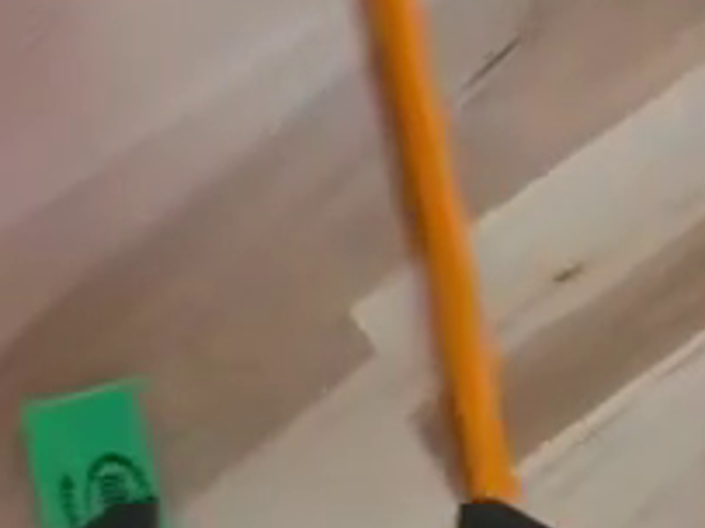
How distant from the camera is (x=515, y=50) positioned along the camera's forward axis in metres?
0.217

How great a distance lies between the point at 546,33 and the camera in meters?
0.219

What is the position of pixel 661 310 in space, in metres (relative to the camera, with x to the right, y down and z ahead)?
(0.060, 0.010, 0.229)

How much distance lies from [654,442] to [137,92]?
0.123 metres

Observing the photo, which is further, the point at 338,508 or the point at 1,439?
the point at 338,508

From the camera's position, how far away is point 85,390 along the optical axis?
191 millimetres

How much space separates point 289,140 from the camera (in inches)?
7.97

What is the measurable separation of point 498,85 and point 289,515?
8.8cm

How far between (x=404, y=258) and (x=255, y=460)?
46mm

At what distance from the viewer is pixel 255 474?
202 millimetres

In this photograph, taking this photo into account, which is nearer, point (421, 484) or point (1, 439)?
point (1, 439)

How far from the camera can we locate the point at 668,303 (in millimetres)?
230

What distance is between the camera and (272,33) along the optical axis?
20.1 cm

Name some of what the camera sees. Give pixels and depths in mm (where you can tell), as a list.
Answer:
- orange pencil (418, 178): 209 mm
- small green eraser (102, 498)

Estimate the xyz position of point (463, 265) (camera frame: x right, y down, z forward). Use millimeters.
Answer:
(20, 1, 212)

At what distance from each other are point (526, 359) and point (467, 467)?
24 mm

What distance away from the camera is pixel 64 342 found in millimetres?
190
